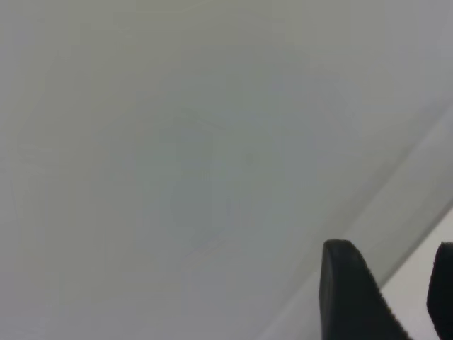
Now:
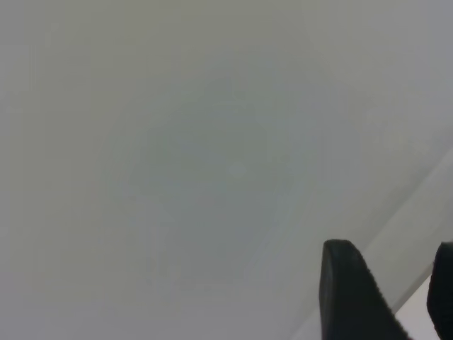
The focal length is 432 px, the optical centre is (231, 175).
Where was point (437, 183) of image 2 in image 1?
[423, 157]
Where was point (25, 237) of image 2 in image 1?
[1, 215]
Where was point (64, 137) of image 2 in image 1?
[38, 110]
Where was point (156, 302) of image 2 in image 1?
[140, 279]
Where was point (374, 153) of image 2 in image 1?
[360, 127]
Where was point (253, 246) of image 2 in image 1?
[238, 222]
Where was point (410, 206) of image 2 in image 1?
[395, 180]
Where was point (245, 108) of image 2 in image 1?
[228, 80]
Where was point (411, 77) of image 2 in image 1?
[398, 48]
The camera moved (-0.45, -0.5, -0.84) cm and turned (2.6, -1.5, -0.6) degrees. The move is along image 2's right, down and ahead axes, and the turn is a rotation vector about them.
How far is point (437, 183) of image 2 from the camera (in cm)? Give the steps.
In image 1: (423, 157)
Lens distortion: small
With the camera's turn undone = (423, 157) rotated by (-2.6, 1.5, 0.6) degrees = (437, 179)
Disparity in y = 179 − 183 = -4 px, too small to triangulate
Depth ≈ 52.6 cm
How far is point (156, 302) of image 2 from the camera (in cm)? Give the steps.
In image 1: (140, 279)
Lens distortion: small
With the camera's turn undone = (140, 279) rotated by (-2.6, 1.5, 0.6) degrees = (150, 298)
Disparity in x = 150 − 156 = -6 px, too small to triangulate
Depth ≈ 42.2 cm
